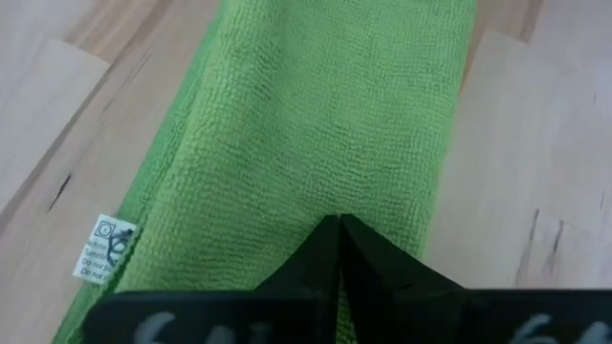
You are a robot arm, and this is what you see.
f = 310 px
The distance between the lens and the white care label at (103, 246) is 0.099 m.
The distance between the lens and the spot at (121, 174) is 0.106 m.
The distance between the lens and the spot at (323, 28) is 0.120 m.
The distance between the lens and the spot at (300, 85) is 0.113 m.
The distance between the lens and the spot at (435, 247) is 0.109 m.
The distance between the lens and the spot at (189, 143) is 0.096 m.
